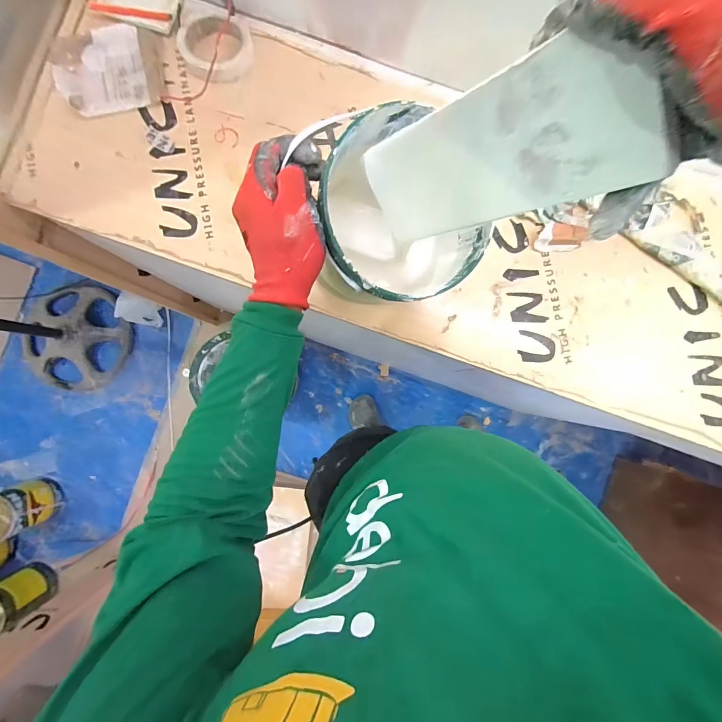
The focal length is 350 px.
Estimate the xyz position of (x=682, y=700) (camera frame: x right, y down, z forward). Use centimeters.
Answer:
(13.7, 14.5, 14.8)

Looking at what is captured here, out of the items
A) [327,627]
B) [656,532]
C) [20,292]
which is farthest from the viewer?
[20,292]

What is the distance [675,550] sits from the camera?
105.1 centimetres

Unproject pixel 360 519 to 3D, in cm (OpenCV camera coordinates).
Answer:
(0.0, 14.0, 30.7)

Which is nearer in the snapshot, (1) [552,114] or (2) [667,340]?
(1) [552,114]

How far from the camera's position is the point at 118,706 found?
0.182 metres

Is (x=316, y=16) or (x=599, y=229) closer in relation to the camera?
(x=599, y=229)

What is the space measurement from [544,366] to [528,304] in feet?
0.330

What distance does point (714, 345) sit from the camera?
55.0 centimetres

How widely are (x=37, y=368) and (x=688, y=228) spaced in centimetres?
201.5

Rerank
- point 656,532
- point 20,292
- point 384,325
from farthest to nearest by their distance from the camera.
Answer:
point 20,292, point 656,532, point 384,325

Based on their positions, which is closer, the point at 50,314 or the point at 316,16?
the point at 316,16

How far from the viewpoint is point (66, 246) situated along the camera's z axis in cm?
69.2

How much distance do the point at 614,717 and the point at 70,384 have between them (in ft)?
5.766

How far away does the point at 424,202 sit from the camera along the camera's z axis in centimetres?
30.6

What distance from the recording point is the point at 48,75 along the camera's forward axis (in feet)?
1.822

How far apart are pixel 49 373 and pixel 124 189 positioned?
1220 millimetres

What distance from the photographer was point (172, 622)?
0.221 metres

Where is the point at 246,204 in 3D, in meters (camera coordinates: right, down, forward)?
(-0.095, -0.130, 0.288)

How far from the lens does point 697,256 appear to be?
1.752ft

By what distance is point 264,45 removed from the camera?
1.844ft

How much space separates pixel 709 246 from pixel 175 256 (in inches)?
33.91

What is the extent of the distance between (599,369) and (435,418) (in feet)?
2.944
